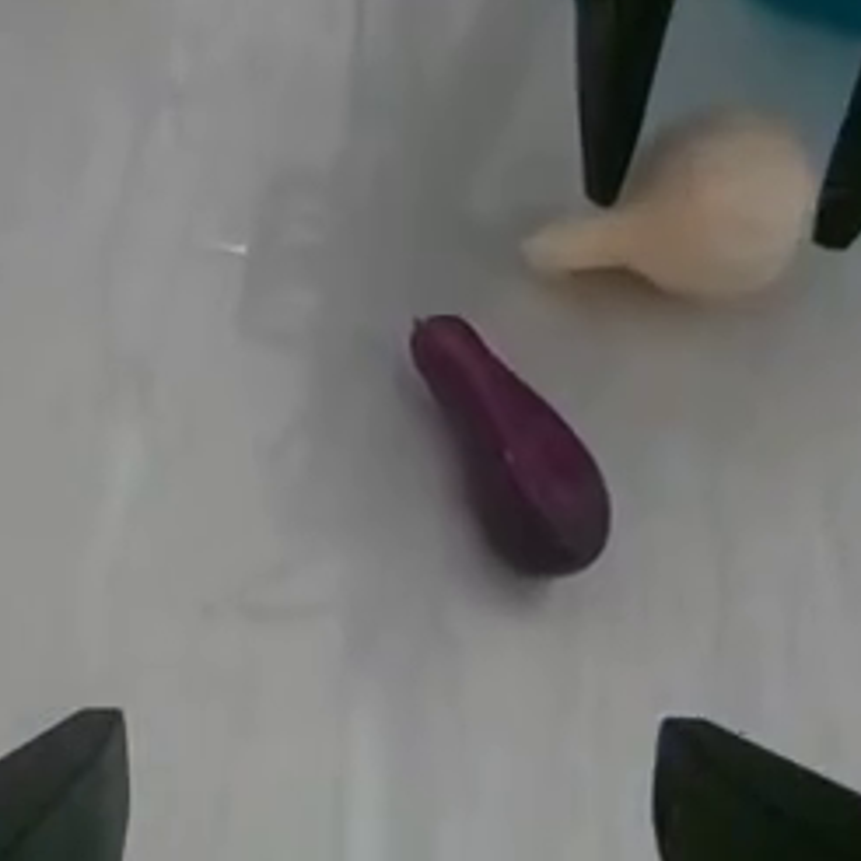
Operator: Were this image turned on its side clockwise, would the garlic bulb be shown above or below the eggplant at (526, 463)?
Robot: below
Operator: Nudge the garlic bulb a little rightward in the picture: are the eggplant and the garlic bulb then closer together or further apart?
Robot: further apart
